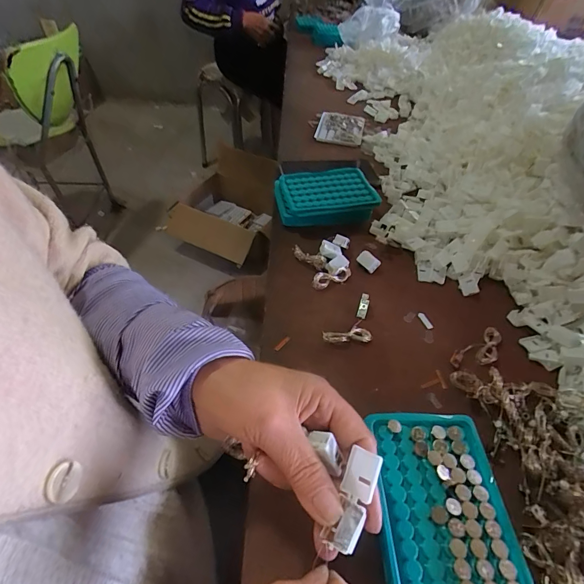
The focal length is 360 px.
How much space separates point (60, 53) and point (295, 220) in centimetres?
120.3

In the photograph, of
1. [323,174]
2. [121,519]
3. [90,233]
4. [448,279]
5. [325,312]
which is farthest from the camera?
[323,174]

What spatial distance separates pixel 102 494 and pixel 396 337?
31.2 centimetres

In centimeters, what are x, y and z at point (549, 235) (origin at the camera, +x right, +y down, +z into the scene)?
(33.5, -7.3, 46.8)

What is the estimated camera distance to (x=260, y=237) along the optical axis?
1443mm

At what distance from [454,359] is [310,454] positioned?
0.239 metres

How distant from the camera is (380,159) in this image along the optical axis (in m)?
0.705

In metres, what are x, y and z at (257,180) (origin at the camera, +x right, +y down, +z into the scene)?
(-0.156, -0.506, 1.632)

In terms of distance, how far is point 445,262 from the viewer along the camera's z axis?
482 millimetres

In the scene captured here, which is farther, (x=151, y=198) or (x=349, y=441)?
(x=151, y=198)

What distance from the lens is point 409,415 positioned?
315mm

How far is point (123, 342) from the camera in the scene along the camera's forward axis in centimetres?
27.7

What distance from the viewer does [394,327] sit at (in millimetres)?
425

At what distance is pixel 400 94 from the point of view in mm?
956

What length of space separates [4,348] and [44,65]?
138.1 centimetres

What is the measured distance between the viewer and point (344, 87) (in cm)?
95.5

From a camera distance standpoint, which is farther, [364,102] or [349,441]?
[364,102]

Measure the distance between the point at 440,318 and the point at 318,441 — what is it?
27.4 centimetres

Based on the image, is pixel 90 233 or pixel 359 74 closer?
pixel 90 233

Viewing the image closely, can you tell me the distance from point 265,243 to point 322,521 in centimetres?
128.3

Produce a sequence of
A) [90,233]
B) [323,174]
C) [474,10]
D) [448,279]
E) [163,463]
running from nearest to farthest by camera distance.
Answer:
[163,463] < [90,233] < [448,279] < [323,174] < [474,10]

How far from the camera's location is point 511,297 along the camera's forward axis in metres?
0.468

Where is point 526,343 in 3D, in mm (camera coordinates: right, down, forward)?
(273, 60, 420)
